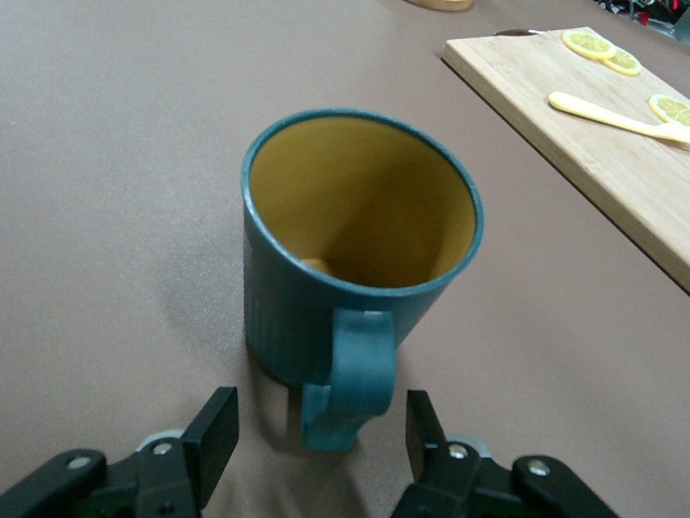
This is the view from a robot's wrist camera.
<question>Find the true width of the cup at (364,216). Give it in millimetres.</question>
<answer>64</answer>
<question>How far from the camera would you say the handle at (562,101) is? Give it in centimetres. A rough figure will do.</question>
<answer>36</answer>
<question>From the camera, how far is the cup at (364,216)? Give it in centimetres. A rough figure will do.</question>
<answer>20</answer>
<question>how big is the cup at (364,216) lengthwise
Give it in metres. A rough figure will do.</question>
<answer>0.12</answer>
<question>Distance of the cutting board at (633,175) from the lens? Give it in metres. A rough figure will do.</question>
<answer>0.33</answer>
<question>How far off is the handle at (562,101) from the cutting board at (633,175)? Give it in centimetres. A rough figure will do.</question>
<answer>9</answer>
